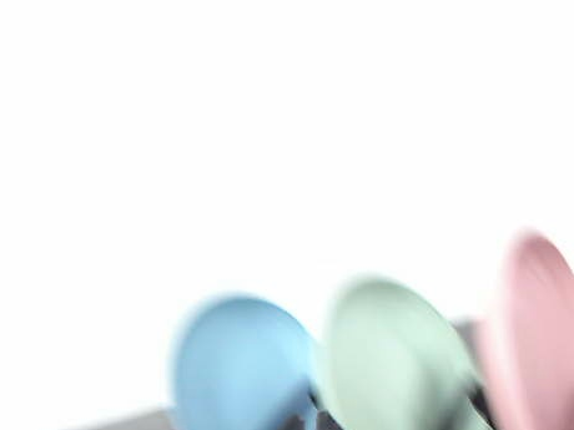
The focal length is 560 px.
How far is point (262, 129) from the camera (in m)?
0.687
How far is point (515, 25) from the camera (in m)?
0.591
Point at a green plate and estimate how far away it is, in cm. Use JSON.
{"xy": [398, 370], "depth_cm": 47.0}
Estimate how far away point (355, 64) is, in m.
0.634
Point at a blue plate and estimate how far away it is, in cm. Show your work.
Position in the image: (245, 354)
Edge pixels: (175, 389), (310, 389)
Apparent span = 310 - 175 = 135 px
Real span ≈ 14.4 cm
Depth = focal length × real span / apparent span = 560 × 14.4 / 135 = 59.7 cm
